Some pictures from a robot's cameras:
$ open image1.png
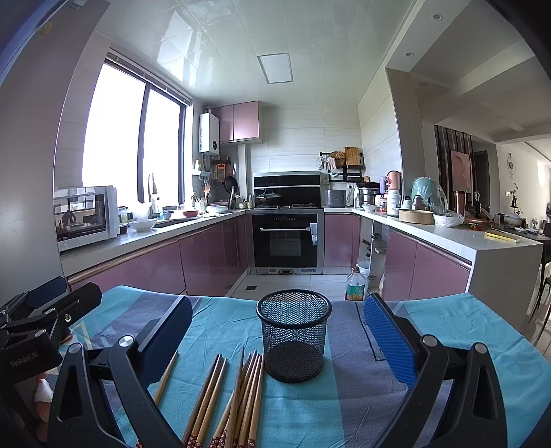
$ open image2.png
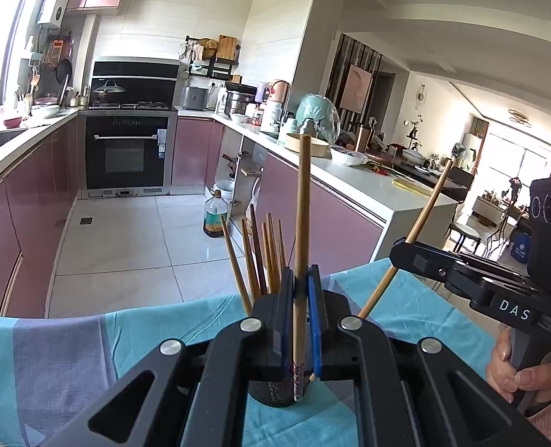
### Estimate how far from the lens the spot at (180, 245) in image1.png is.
Approximately 1.12 m.

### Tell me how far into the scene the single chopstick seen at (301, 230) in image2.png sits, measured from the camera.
Approximately 0.12 m.

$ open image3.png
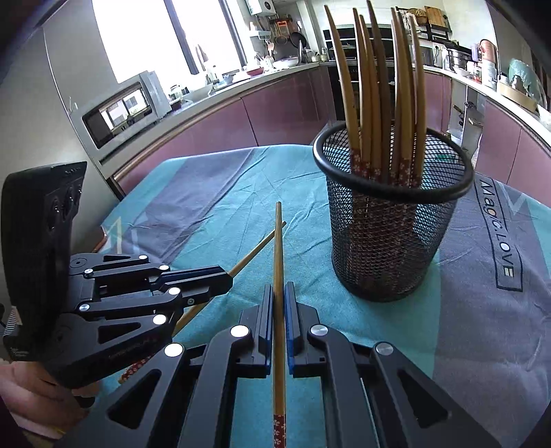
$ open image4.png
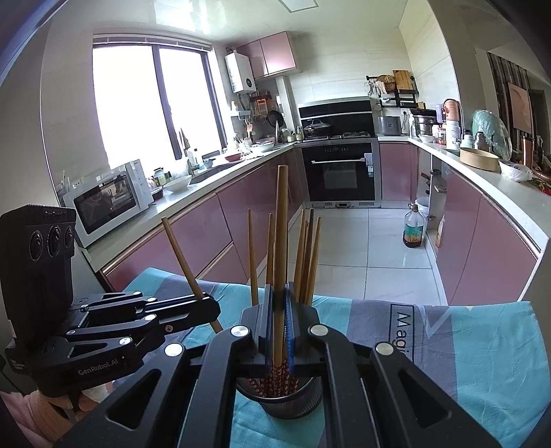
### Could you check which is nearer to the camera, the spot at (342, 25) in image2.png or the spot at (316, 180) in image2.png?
The spot at (316, 180) in image2.png.

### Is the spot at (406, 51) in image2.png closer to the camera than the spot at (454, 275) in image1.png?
Nope.

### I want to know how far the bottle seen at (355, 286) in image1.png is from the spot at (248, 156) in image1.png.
Approximately 2.18 m.

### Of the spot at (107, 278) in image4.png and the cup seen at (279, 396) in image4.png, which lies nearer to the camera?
The cup seen at (279, 396) in image4.png.

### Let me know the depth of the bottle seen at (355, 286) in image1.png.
Approximately 1.67 m.

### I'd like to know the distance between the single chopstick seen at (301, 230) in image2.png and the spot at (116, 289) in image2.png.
Approximately 1.45 m.

